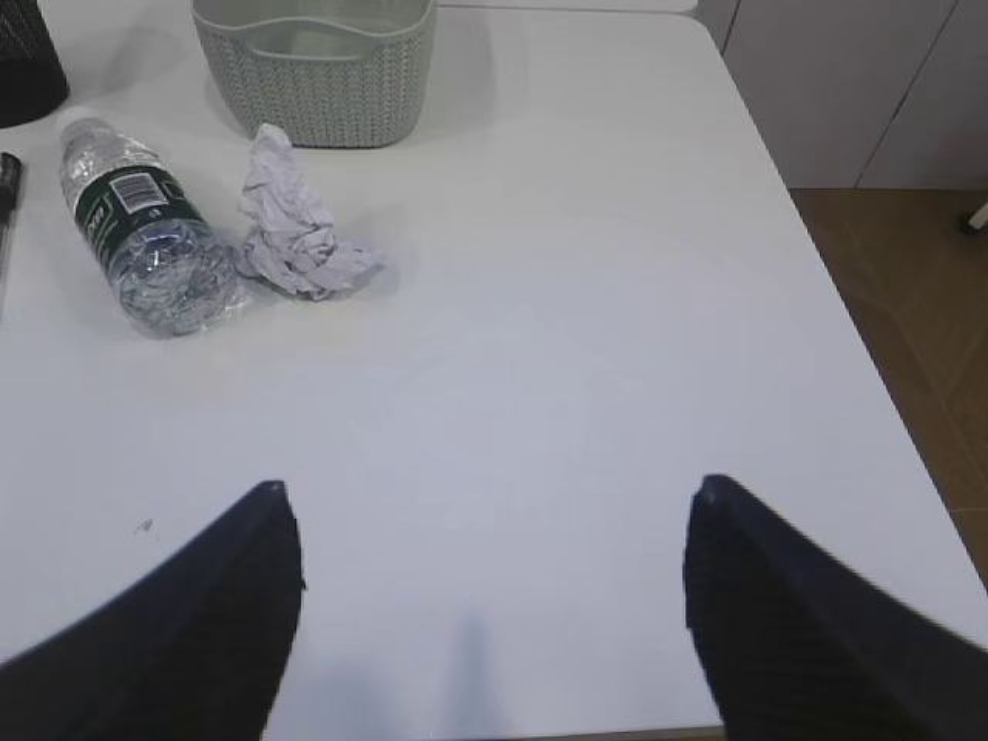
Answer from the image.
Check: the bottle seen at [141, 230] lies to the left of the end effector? Yes
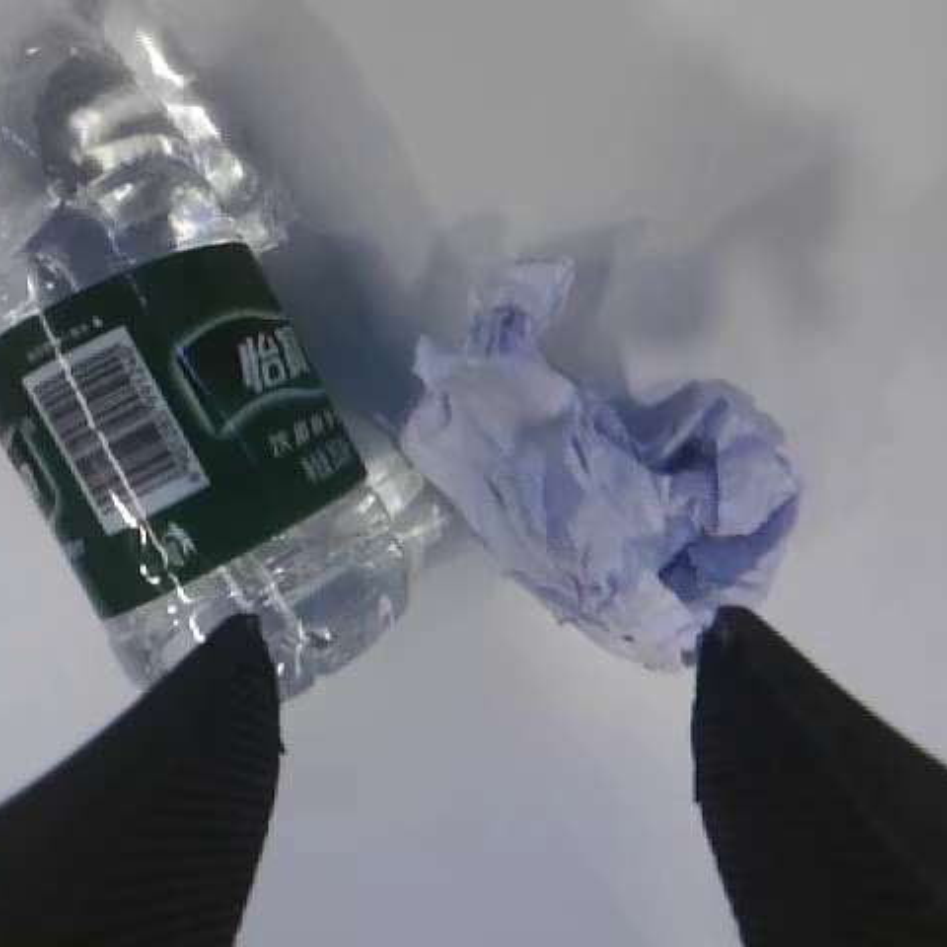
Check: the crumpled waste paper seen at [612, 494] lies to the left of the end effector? No
